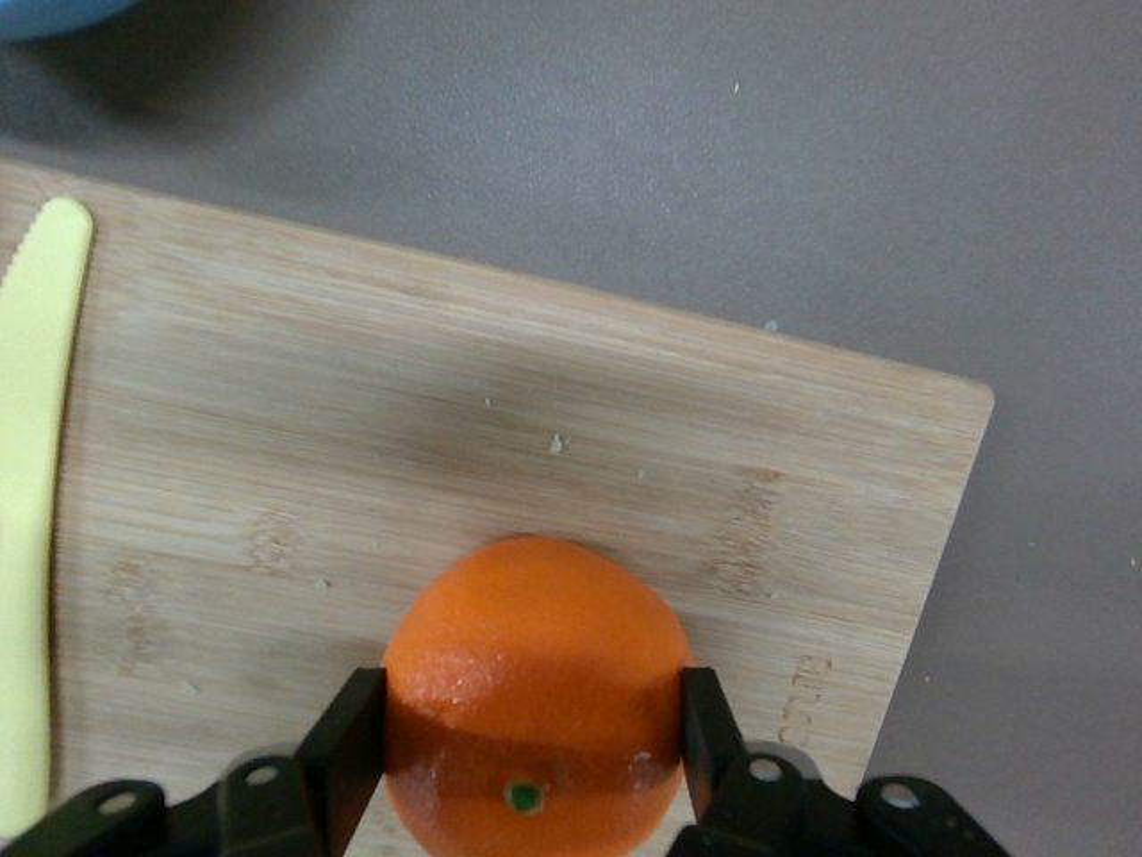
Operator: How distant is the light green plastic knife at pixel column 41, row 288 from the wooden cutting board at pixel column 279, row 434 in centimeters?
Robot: around 6.4cm
